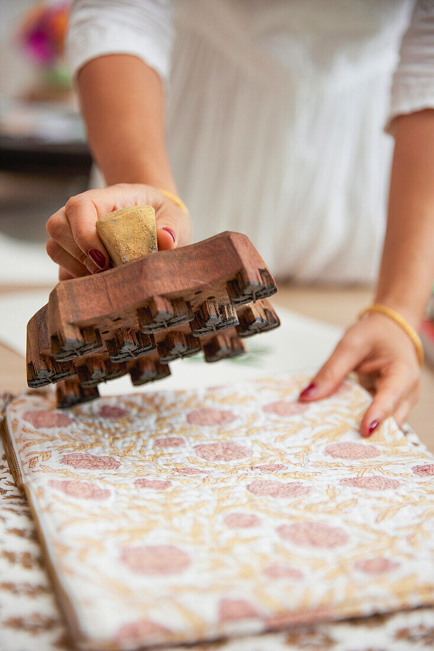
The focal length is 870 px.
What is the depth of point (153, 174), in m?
0.655
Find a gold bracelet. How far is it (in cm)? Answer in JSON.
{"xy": [400, 323], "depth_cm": 68.2}
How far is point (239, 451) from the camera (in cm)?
54.4
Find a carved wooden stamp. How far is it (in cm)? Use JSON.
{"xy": [148, 309], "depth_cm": 48.4}
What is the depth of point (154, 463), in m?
0.527
